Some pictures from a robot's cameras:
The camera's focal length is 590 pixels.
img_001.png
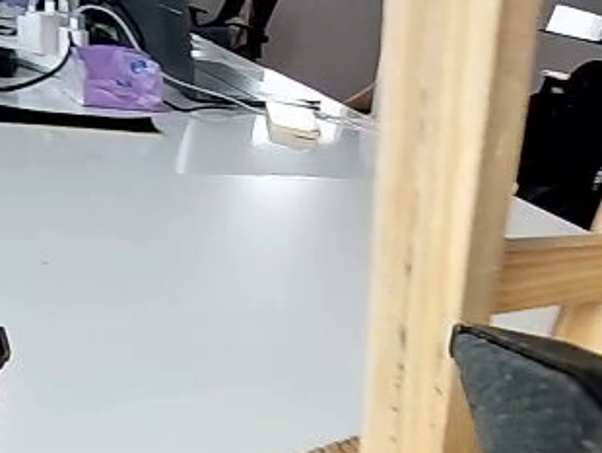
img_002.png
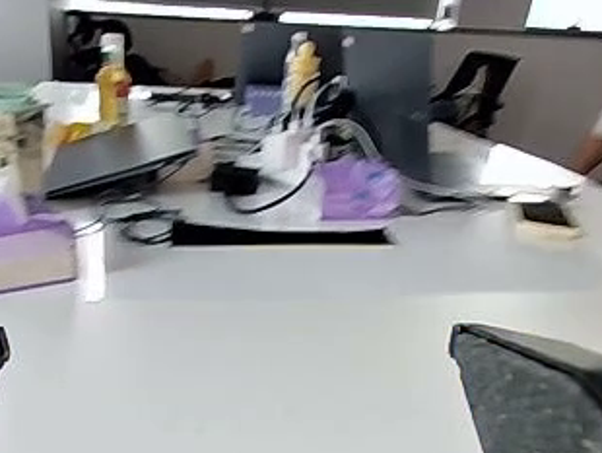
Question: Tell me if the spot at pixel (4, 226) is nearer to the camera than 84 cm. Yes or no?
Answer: yes

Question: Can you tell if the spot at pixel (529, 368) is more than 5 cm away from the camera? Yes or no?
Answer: yes

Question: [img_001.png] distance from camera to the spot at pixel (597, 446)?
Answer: about 6.6 cm

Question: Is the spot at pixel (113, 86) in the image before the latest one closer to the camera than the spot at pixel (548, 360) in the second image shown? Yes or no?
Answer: no

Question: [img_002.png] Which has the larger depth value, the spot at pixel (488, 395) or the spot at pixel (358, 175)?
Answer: the spot at pixel (358, 175)

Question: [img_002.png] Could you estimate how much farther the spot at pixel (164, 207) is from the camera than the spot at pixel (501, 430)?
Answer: about 76.2 cm

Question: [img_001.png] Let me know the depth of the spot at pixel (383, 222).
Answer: about 19.0 cm

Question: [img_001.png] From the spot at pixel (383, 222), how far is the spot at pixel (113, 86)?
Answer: about 68.8 cm

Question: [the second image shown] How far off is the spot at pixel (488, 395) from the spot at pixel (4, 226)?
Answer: about 54.7 cm

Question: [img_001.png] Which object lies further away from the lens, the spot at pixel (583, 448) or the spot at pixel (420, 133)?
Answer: the spot at pixel (420, 133)

